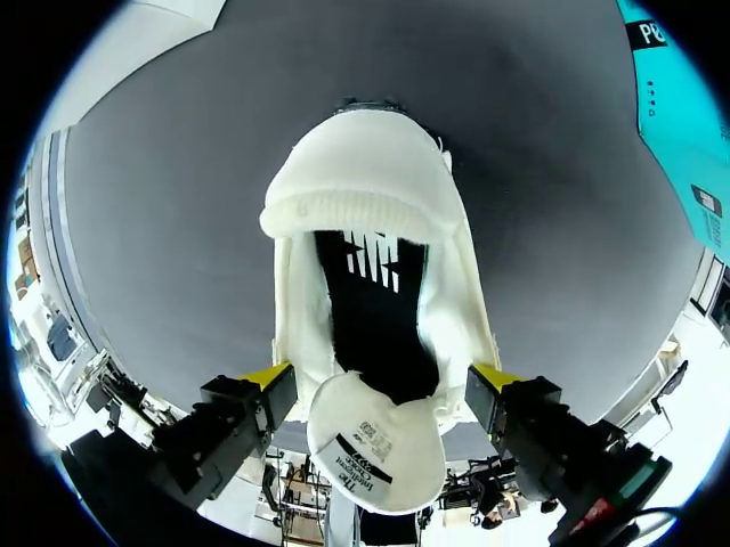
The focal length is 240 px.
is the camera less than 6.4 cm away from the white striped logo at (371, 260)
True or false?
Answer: False
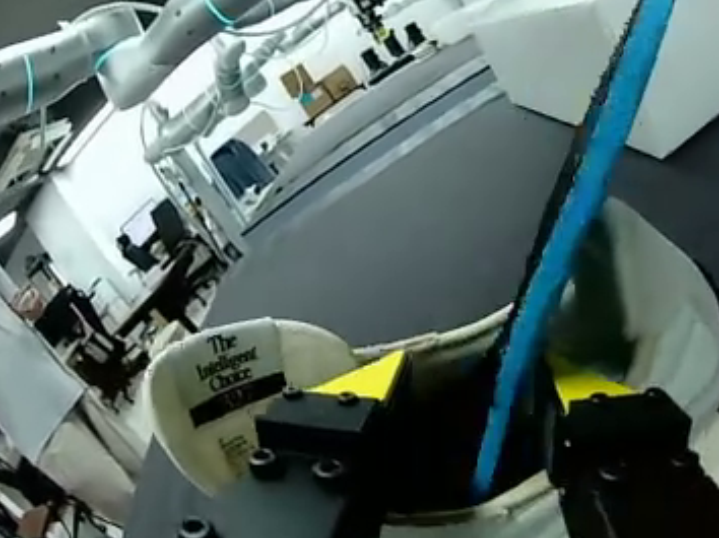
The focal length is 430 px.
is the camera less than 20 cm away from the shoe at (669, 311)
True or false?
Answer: True
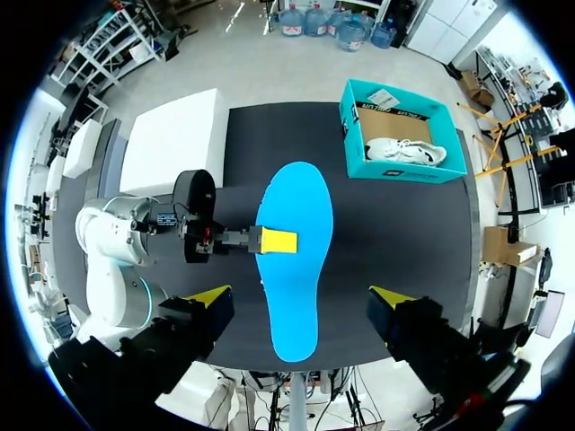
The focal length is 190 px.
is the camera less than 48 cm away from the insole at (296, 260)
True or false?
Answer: True
